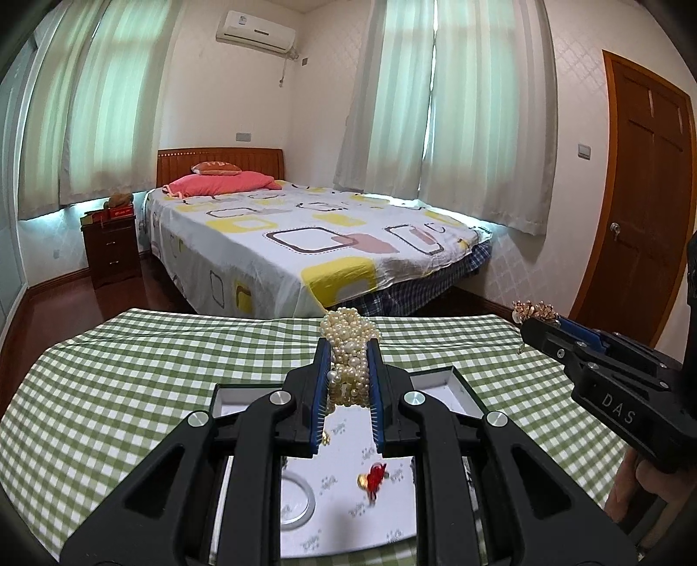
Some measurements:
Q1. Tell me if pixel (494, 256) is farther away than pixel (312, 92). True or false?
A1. false

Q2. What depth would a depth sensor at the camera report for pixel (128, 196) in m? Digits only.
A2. 1.41

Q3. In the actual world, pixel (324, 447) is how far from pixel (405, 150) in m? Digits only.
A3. 1.87

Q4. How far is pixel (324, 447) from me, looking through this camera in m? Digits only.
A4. 0.26

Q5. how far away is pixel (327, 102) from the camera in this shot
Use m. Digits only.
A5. 2.13

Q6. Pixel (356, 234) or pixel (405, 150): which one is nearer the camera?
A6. pixel (356, 234)

